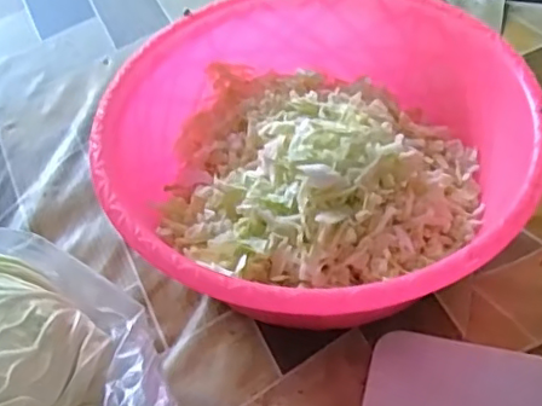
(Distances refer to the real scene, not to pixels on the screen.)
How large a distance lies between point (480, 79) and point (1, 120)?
34.6cm

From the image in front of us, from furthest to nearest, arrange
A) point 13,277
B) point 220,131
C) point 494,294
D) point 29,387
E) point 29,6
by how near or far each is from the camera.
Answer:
point 29,6 → point 220,131 → point 494,294 → point 13,277 → point 29,387

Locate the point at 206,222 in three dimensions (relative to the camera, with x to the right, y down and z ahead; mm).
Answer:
(-35, 12, 387)

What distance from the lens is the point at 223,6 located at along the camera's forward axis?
459 mm

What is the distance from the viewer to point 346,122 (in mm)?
411

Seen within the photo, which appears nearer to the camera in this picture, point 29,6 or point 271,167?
point 271,167

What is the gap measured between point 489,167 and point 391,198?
0.077 meters

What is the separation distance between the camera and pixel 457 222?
403 millimetres

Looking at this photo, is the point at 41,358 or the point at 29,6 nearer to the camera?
the point at 41,358

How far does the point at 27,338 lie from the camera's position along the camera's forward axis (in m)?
0.333

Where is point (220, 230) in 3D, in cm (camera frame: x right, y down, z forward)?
(-2.7, 1.6, 38.3)

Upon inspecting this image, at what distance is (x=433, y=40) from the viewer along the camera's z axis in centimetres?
45.3

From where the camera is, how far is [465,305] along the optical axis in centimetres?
40.7

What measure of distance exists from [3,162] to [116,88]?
0.471ft

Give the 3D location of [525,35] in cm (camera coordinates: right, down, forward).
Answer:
(19.8, -12.8, 55.7)

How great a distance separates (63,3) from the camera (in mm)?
628

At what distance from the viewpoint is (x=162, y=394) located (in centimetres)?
33.3

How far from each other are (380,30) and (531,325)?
0.695 ft

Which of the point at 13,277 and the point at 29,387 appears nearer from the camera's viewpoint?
the point at 29,387

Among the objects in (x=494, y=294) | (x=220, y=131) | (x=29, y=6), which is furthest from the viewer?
(x=29, y=6)

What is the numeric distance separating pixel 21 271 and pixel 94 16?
0.997 ft

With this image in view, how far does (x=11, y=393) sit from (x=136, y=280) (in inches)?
5.44

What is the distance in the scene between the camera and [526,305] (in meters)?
0.404
